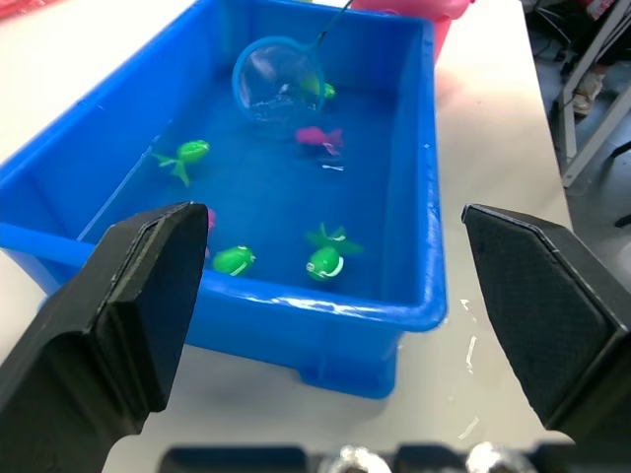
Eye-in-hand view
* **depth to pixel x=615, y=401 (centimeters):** 5.9
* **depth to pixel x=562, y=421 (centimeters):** 6.7
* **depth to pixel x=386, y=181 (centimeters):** 27.9
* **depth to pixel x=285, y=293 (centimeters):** 14.0
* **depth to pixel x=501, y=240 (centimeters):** 8.4
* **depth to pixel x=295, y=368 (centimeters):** 19.9
